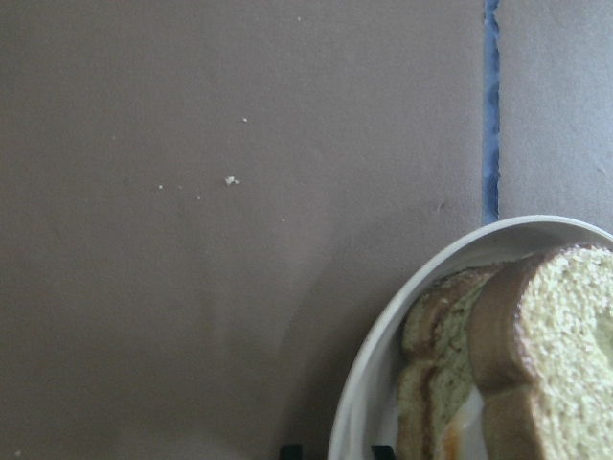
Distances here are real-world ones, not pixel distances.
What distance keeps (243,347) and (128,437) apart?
4.7 centimetres

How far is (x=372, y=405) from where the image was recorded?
167mm

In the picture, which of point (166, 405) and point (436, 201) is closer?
point (166, 405)

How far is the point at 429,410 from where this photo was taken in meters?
0.140

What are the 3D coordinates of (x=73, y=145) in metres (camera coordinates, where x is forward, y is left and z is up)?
(0.147, 0.077, 0.029)

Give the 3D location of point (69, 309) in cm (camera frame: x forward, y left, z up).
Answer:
(14.3, 7.6, -2.4)

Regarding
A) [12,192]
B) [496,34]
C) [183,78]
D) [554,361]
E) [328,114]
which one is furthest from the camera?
[496,34]

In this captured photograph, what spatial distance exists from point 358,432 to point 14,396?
11.4cm

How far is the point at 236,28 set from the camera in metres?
0.171

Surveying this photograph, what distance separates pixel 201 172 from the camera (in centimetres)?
16.1

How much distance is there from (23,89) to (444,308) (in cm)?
15.5

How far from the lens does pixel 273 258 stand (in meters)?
0.168

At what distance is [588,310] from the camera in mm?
128

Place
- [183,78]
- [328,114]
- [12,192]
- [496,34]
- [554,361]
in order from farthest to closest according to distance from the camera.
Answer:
[496,34] → [328,114] → [183,78] → [12,192] → [554,361]

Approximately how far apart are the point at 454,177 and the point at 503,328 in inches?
3.87

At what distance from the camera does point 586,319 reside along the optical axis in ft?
0.415

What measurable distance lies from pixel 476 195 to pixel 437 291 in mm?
70

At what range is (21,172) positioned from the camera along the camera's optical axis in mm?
141

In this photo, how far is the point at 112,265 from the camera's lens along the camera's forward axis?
0.486 feet

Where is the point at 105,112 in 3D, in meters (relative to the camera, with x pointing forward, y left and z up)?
(0.151, 0.068, 0.041)

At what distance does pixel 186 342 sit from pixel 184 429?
2.9cm

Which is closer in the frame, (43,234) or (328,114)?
(43,234)

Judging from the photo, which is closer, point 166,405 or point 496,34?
point 166,405
